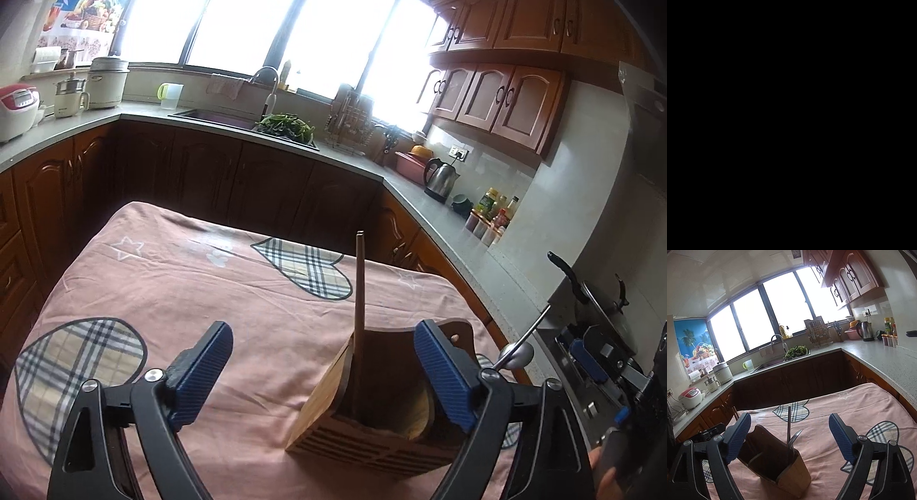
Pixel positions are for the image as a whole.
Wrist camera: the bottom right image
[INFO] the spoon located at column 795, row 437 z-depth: 0.15 m.
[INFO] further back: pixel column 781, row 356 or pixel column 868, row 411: Pixel column 781, row 356.
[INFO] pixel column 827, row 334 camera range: 1.51 m.
